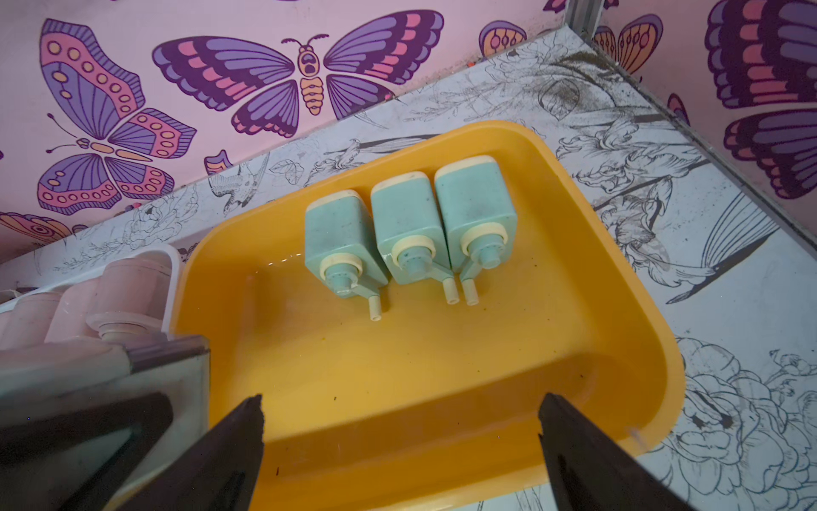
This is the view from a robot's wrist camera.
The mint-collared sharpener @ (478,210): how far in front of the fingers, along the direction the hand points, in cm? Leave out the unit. 14.2
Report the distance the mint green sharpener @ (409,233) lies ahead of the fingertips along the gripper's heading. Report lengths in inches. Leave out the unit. 5.5
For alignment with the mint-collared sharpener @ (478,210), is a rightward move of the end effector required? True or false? True
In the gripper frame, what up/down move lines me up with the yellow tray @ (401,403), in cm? 12.9 down
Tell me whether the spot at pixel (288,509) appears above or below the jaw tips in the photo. Below
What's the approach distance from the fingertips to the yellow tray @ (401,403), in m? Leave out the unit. 0.102
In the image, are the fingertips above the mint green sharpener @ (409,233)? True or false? False
